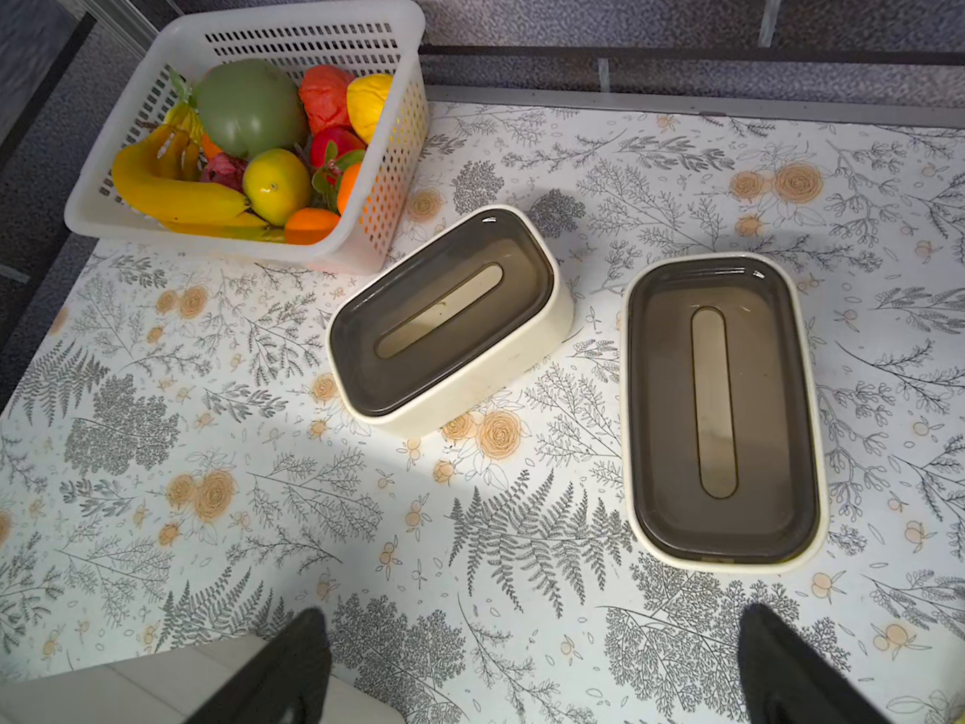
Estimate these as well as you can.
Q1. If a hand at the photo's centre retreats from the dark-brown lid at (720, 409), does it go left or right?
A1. Left

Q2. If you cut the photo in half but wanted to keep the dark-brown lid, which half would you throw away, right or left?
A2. Left

